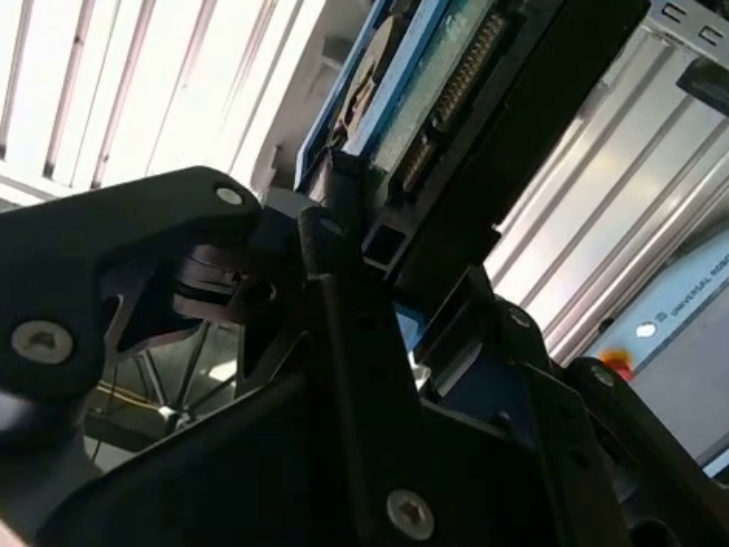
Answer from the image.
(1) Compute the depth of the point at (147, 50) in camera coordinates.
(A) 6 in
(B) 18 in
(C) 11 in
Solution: B
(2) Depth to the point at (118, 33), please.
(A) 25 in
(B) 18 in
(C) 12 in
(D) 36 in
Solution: B
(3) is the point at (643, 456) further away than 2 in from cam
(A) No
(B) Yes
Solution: B
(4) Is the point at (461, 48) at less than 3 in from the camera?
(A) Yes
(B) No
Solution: B
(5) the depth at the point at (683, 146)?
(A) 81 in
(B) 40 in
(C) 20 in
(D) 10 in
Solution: C
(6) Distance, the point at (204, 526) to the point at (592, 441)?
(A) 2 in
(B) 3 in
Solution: A
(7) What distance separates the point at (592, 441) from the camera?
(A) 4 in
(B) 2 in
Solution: A
